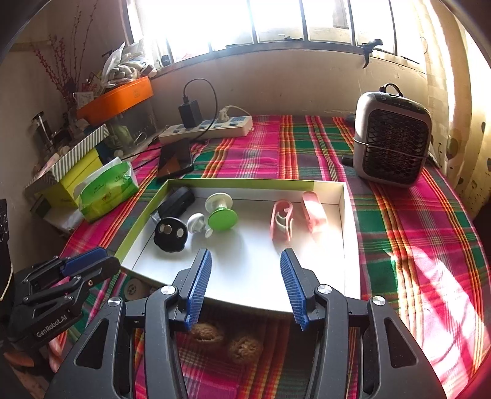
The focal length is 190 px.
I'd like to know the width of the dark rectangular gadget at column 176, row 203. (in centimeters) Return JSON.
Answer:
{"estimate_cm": 3.1}
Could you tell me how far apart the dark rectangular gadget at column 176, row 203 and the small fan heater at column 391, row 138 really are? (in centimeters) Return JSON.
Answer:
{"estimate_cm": 29.7}
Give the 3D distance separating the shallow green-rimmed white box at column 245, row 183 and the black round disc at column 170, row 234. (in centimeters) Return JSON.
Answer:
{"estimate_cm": 11.0}
